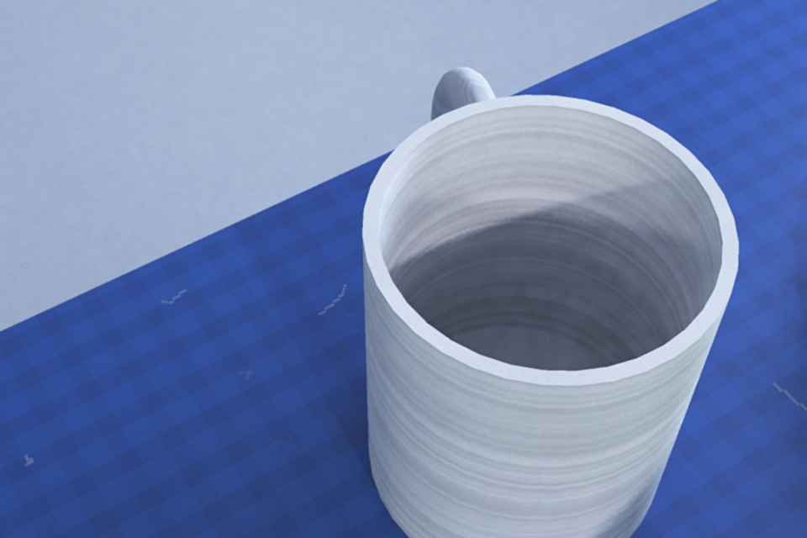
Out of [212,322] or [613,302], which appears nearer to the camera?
[613,302]

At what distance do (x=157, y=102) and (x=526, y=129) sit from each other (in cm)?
126.6

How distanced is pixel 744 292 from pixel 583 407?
130 mm

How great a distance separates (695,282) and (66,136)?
127.9 centimetres

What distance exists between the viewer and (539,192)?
0.274 metres

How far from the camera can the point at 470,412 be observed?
0.734ft

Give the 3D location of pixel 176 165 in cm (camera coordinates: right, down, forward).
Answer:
(-26.7, -12.2, 140.5)

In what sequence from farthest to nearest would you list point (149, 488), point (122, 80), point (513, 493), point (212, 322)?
1. point (122, 80)
2. point (212, 322)
3. point (149, 488)
4. point (513, 493)

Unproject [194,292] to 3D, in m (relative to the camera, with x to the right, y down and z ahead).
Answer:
(-0.057, 0.006, 0.328)

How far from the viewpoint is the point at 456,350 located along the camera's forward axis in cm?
21.4

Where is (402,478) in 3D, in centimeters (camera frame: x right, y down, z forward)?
(0.0, 4.7, 26.6)

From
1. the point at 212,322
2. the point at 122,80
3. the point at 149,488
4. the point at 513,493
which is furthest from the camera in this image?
the point at 122,80

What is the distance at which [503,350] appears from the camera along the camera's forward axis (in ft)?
1.024

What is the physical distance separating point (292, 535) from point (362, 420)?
1.40 inches

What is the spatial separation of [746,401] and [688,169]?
9.1 cm

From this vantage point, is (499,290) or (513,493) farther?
(499,290)

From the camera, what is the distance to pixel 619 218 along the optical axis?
0.270m

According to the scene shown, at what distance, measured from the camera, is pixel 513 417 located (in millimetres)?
220

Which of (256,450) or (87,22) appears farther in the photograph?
(87,22)

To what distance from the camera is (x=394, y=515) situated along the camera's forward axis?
28.5 cm

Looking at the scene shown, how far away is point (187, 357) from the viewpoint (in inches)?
12.39

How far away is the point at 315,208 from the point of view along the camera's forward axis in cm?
34.7

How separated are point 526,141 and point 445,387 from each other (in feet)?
0.216
